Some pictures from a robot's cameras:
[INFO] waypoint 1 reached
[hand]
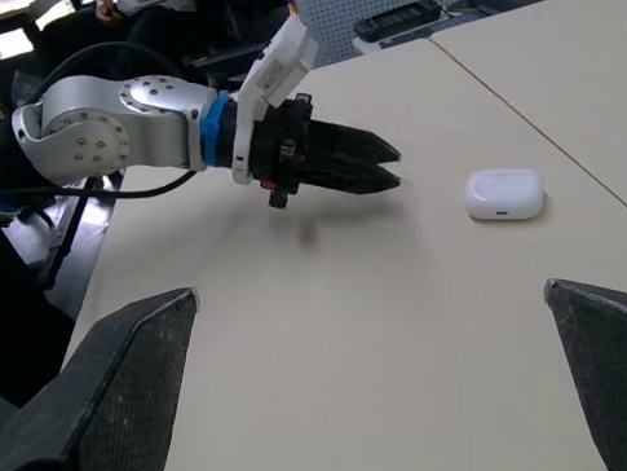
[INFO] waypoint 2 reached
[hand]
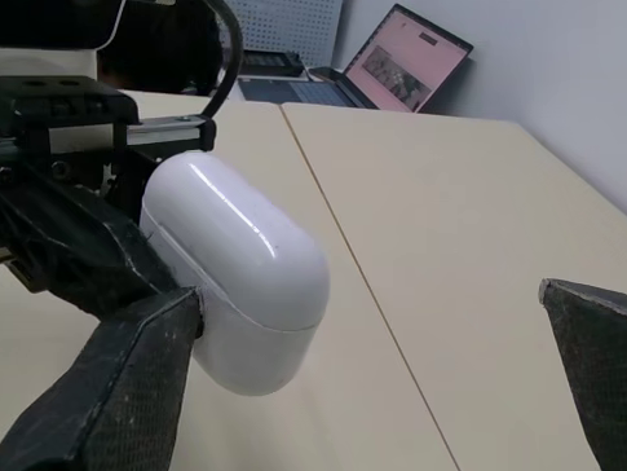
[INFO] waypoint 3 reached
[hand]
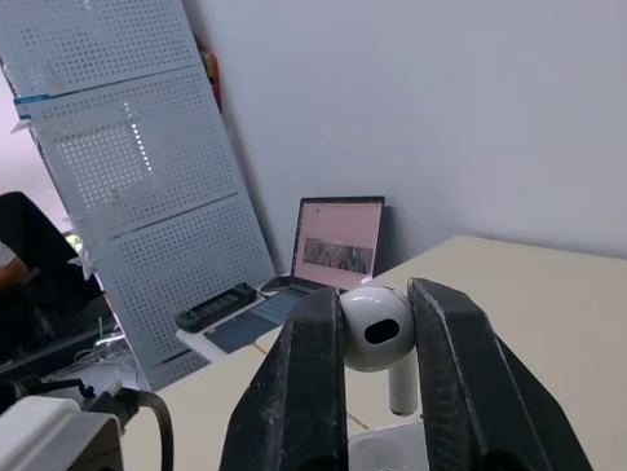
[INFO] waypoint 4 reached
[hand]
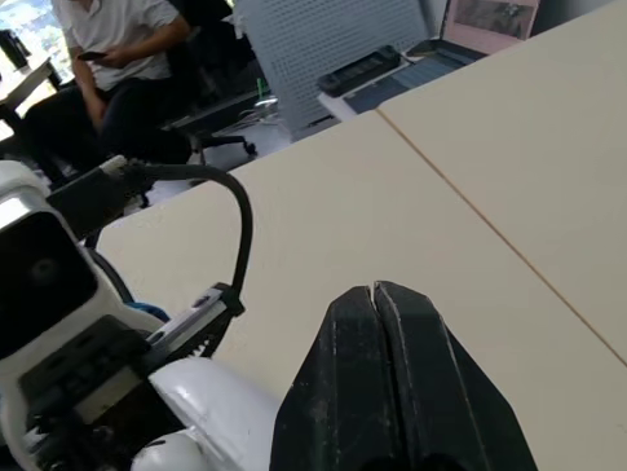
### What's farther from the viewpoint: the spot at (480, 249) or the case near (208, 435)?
spot at (480, 249)

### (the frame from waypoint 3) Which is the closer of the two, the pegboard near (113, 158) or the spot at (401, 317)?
spot at (401, 317)

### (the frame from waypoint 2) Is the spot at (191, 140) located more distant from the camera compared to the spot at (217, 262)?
yep

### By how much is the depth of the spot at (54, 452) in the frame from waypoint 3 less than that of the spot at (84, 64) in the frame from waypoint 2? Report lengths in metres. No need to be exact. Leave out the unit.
0.03

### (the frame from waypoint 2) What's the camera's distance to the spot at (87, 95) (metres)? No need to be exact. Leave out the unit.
0.14

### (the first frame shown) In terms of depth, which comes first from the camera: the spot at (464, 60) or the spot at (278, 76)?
spot at (278, 76)

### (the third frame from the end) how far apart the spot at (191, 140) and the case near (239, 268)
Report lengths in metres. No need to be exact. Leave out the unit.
0.09

